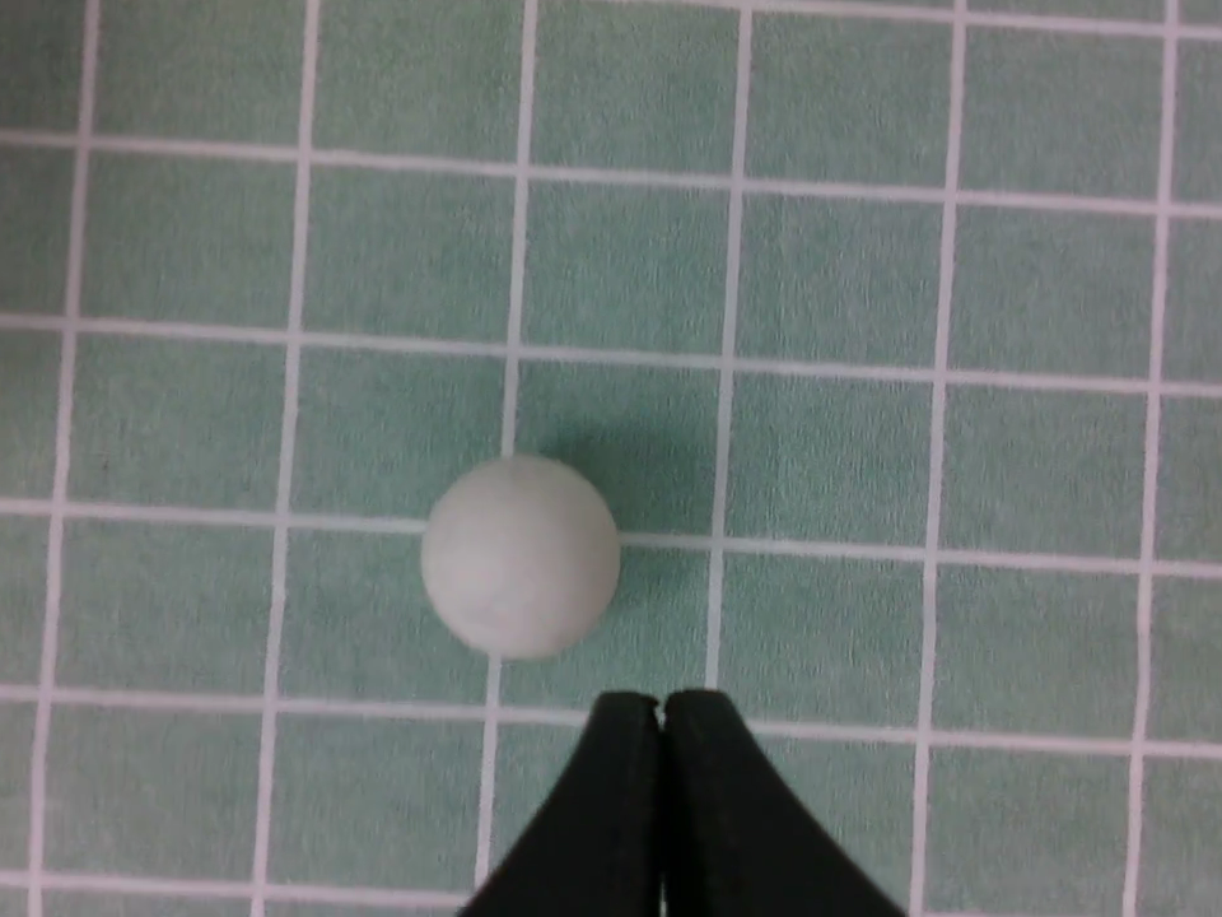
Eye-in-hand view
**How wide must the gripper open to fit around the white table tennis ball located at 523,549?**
It measures about 3.8 cm.

